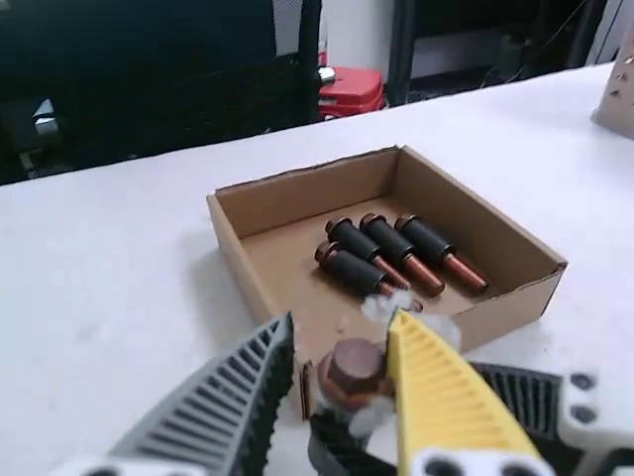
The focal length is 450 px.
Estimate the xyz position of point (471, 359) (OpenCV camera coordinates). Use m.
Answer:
(0.080, 0.062, 0.234)

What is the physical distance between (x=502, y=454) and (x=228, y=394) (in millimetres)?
54

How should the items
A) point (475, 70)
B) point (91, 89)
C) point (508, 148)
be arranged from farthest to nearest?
point (475, 70), point (91, 89), point (508, 148)

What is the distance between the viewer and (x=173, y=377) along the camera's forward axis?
0.757ft

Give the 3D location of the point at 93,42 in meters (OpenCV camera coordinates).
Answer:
(-0.306, -0.269, 0.612)

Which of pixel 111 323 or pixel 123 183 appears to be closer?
pixel 111 323

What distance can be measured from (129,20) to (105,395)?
561 millimetres

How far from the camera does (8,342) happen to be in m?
0.25

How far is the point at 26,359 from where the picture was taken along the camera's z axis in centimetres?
24.3

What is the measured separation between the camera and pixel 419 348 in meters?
0.11

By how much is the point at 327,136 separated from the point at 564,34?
1.57 metres

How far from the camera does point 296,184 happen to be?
1.015ft

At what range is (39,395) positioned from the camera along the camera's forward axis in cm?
22.5

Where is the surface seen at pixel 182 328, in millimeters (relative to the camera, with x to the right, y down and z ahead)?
(-77, 51, 256)

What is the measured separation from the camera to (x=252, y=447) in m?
0.09

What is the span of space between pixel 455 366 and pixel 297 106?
73.6 cm

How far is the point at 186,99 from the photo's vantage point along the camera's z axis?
70.1cm

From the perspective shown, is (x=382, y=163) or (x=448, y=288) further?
(x=382, y=163)

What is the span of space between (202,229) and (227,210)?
0.04 m

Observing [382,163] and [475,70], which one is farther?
[475,70]

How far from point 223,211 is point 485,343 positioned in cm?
17.9

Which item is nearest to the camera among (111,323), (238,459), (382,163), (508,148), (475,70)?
(238,459)

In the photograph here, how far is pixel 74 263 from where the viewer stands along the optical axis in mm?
305
